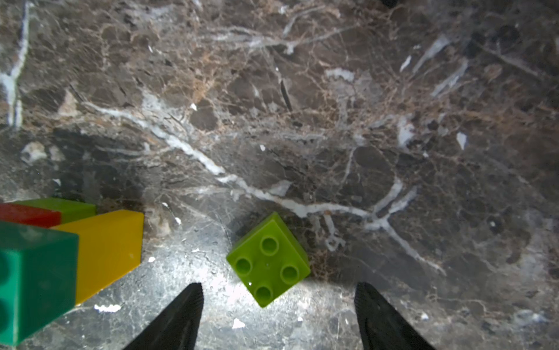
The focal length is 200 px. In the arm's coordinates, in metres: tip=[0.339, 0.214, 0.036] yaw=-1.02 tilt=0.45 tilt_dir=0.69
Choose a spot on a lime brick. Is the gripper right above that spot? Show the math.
Lime brick: pixel (268, 260)
Where the gripper would land: (278, 288)
Offset right in the picture ≈ -0.005 m
Offset up in the picture ≈ 0.013 m
Picture right, in the arm's axes = (cos(yaw), sin(yaw)) = (cos(-1.02), sin(-1.02)) = (0.523, -0.852)
Picture up, in the arm's axes = (-sin(yaw), cos(yaw)) = (0.852, 0.523)
Move = offset right × picture right + offset up × picture up = -0.005 × (0.523, -0.852) + 0.013 × (0.852, 0.523) = (0.008, 0.011) m
Target = tip + move = (0.339, 0.214) + (0.008, 0.011) = (0.347, 0.225) m
Length of the move = √(0.008² + 0.011²) = 0.014 m
Lined up (within 0.02 m)? 0.014 < 0.02, so yes
